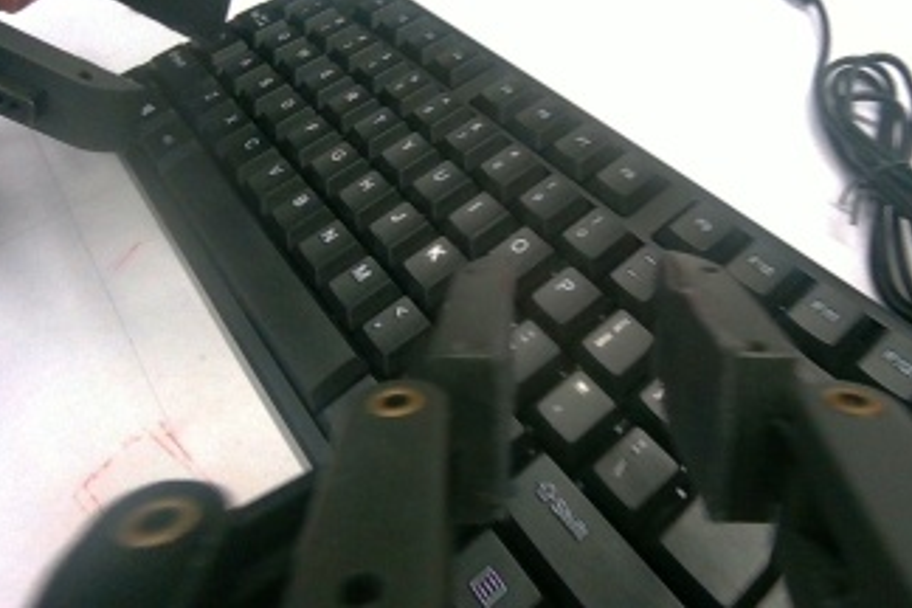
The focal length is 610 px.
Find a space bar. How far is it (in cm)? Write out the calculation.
Pixel: (305, 342)
Edge pixels: (235, 292), (282, 257)
Apparent span = √((282 − 235)² + (292 − 257)²) = 59 px
Real span ≈ 1.6 cm
Distance = focal length × real span ÷ apparent span = 610 × 1.6 ÷ 59 = 16.5 cm
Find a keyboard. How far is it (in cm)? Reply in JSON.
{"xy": [356, 156], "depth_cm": 19.7}
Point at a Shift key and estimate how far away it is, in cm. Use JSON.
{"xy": [567, 536], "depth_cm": 12.4}
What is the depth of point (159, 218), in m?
0.219
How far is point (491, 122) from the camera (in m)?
0.207
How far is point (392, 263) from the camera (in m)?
0.174
